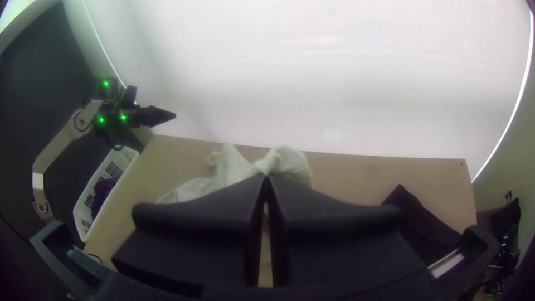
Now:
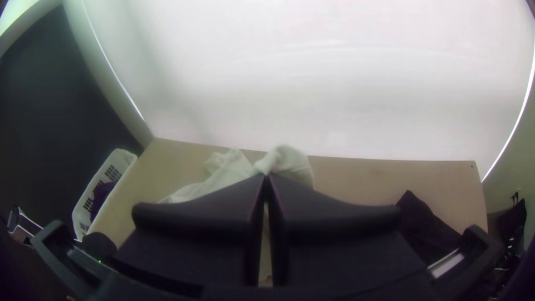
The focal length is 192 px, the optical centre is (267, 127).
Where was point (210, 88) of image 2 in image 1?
[212, 87]
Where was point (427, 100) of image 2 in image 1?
[420, 101]
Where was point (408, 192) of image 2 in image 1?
[399, 186]
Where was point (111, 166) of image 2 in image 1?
[112, 163]
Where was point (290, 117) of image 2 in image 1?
[288, 116]
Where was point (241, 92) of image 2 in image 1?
[242, 91]
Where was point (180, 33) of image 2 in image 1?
[183, 33]
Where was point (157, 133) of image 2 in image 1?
[158, 130]
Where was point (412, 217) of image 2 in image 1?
[403, 211]
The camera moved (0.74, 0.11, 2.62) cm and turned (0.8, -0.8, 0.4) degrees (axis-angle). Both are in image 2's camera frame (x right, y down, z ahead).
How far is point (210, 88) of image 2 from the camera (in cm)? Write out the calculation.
Match in image 1: (212, 87)
Lens distortion: small
Without the rotation = (212, 87) rotated by (-0.8, 0.8, -0.4) degrees = (215, 90)
Shift in x = 215 − 210 = 5 px, too small to triangulate
Depth ≈ 62.9 cm
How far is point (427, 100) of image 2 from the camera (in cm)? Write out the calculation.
Match in image 1: (420, 101)
Lens distortion: too large to triangulate
Depth ≈ 35.5 cm
